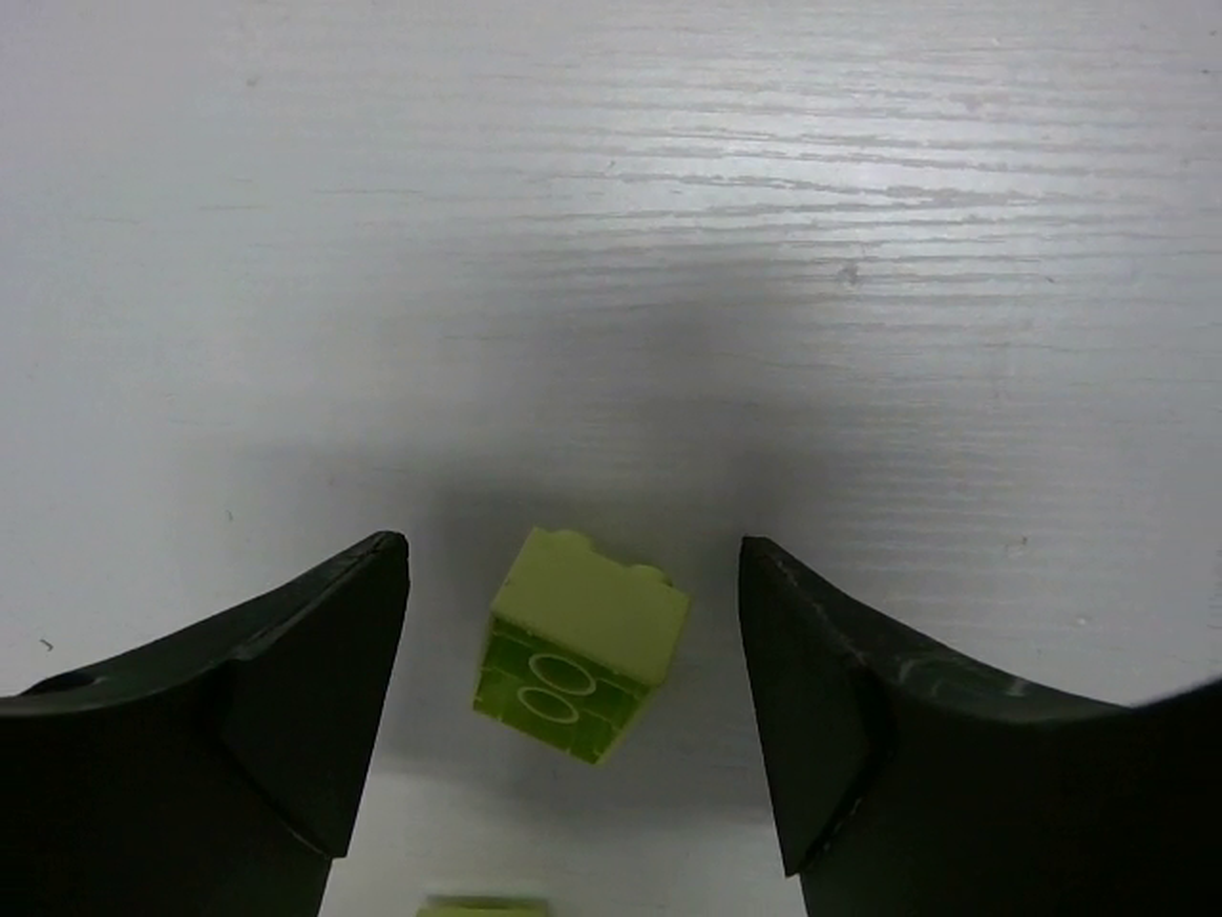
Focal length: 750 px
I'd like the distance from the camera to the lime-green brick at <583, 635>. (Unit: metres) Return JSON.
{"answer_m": 0.126}
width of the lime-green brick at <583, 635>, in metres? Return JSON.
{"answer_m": 0.031}
